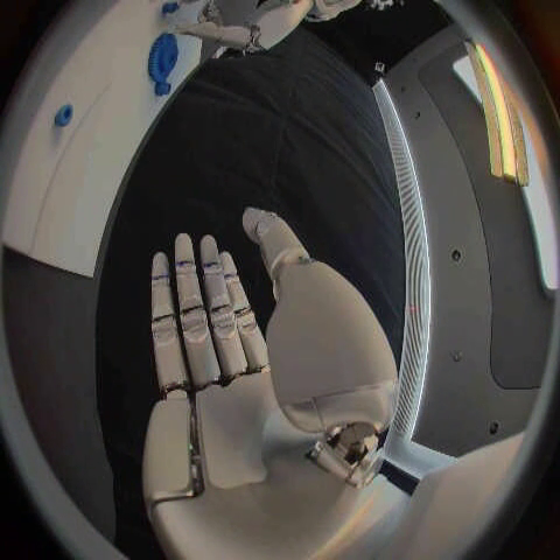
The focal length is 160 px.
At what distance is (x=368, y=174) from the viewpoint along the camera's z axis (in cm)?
110.4

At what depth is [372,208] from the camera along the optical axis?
1089 mm

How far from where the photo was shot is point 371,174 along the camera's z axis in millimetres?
1134

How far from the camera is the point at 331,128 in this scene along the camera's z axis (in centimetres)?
92.9
